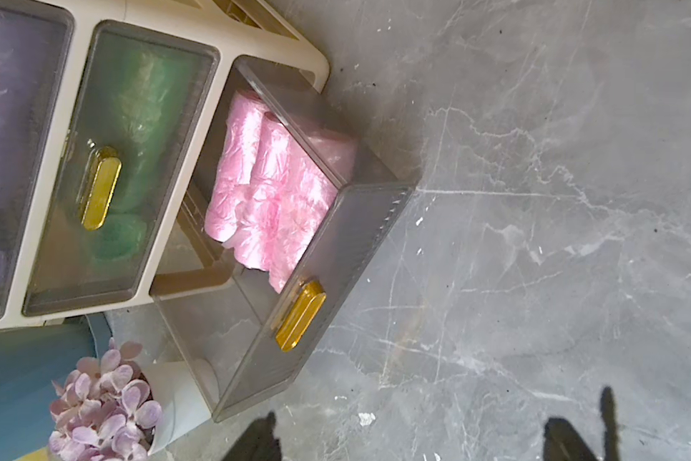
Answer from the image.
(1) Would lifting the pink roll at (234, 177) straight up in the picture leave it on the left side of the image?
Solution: yes
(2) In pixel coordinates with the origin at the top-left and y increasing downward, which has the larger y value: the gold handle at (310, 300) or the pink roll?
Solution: the gold handle
